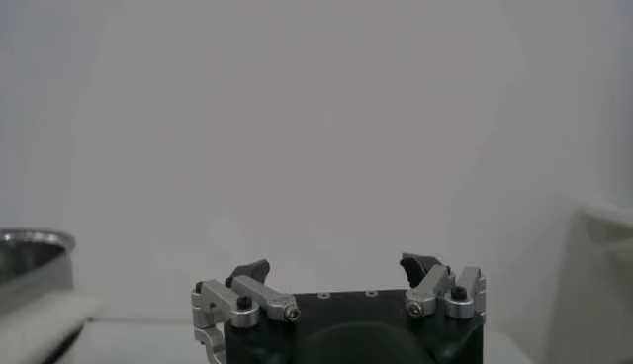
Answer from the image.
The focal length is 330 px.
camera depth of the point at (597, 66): 473 millimeters
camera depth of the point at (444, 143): 503 millimeters
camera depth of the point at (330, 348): 127 millimeters
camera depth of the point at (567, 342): 531 millimeters
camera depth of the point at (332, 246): 545 millimeters
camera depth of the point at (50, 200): 560 millimeters
